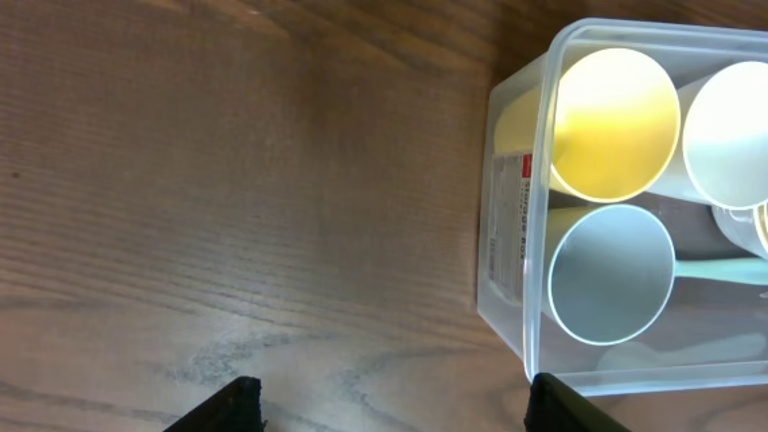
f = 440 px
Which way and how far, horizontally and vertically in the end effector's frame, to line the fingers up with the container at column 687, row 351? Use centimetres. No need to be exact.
21cm to the right; 13cm down
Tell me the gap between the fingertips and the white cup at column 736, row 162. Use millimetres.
about 262mm
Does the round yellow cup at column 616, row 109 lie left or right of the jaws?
right
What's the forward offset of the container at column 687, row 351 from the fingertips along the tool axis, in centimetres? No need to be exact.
about 17cm
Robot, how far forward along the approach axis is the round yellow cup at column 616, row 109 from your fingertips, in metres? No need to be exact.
about 0.19m
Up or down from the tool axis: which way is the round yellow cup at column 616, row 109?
up
